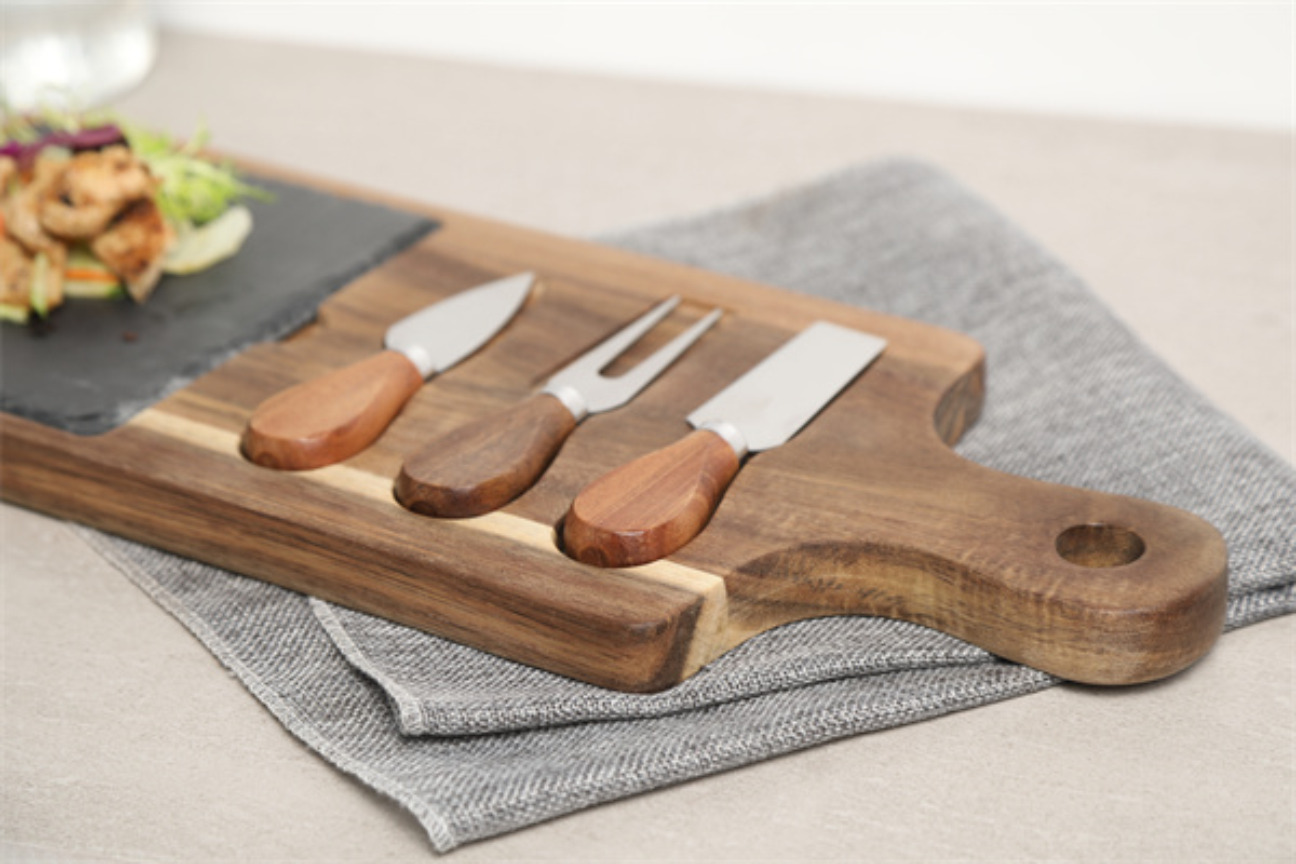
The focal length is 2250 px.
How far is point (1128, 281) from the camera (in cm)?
77.6
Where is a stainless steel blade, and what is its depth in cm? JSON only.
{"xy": [787, 387], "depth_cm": 61.7}
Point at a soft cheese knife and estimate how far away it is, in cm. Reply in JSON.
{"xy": [713, 452], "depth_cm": 57.8}
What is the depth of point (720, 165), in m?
0.89
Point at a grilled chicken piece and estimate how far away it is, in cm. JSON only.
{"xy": [93, 193], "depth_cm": 66.4}
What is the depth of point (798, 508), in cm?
57.1
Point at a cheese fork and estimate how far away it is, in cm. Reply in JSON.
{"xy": [534, 426], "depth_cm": 59.0}
